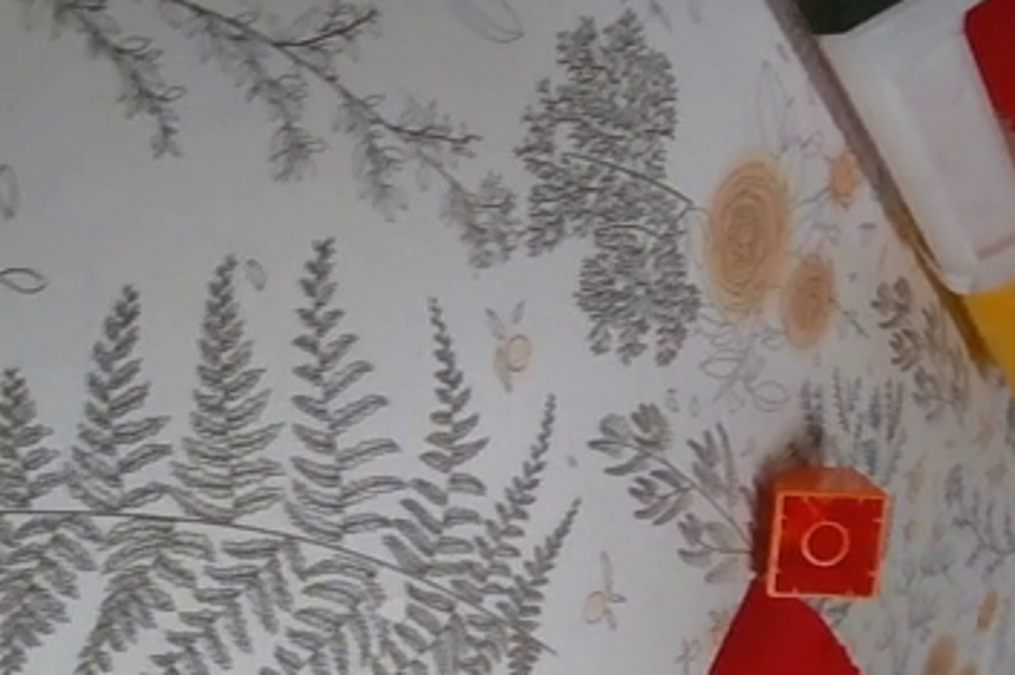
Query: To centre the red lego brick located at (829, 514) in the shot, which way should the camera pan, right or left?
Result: right
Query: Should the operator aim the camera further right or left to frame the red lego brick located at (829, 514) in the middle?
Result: right
